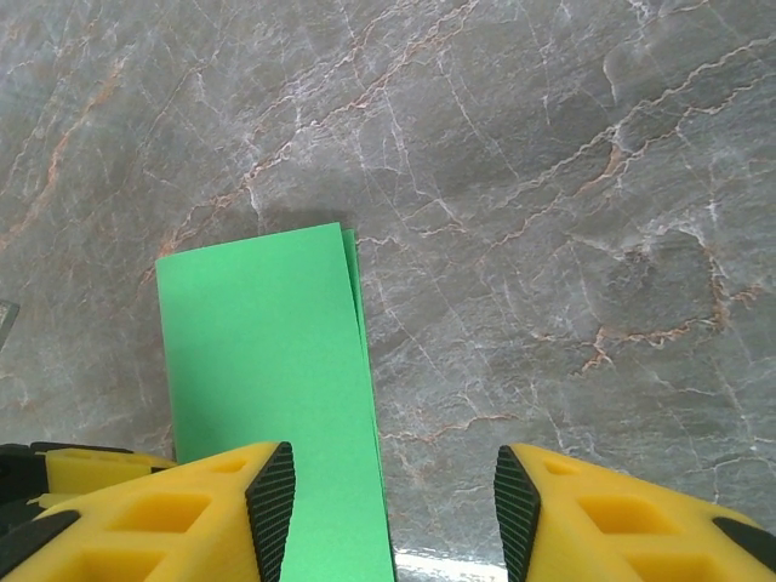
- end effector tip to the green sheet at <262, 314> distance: 0.107 m
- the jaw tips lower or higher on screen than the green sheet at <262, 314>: lower
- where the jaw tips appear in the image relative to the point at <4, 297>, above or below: below
